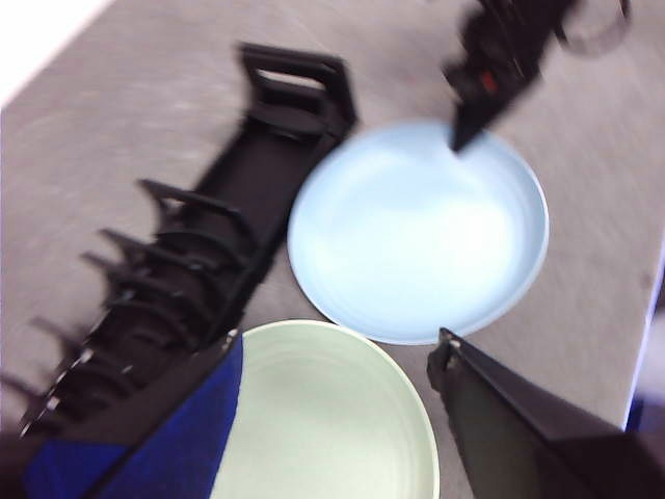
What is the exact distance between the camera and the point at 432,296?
1.210 ft

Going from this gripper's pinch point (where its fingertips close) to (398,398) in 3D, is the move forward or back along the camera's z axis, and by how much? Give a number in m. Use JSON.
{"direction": "forward", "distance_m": 0.193}

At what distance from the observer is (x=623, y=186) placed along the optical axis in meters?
0.376

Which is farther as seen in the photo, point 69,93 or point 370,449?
point 69,93

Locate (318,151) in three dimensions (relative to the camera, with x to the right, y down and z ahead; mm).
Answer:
(-21, -93, 442)

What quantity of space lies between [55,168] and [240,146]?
0.779 ft

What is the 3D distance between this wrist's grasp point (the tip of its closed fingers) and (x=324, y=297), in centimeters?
25.1

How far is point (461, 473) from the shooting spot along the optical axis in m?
0.310

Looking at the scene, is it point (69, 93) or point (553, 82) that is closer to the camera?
point (553, 82)

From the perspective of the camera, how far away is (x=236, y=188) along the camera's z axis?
0.467m

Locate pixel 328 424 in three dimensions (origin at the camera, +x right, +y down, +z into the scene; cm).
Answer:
(-0.8, 12.5, 33.9)

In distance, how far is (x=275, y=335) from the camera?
0.360m

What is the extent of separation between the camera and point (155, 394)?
9.3cm

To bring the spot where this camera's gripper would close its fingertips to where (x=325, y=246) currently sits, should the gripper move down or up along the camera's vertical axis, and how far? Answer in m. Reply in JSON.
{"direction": "up", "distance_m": 0.030}

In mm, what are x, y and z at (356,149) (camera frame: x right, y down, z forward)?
(15, -95, 441)

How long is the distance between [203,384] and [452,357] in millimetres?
59

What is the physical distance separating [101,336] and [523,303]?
1.138 feet

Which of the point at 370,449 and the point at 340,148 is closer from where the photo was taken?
the point at 370,449

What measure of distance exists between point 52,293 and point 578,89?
0.533 metres

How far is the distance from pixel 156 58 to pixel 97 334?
37.9cm

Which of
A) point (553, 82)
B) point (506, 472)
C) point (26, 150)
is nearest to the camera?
point (506, 472)

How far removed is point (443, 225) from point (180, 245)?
22.4 cm

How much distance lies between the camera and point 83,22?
0.704m

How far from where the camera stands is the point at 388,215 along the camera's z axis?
16.30 inches

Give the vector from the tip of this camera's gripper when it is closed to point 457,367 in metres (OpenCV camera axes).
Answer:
(0.028, 0.001, -0.019)

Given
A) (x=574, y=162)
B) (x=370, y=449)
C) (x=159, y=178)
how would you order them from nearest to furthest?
1. (x=370, y=449)
2. (x=574, y=162)
3. (x=159, y=178)

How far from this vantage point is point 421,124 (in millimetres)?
431
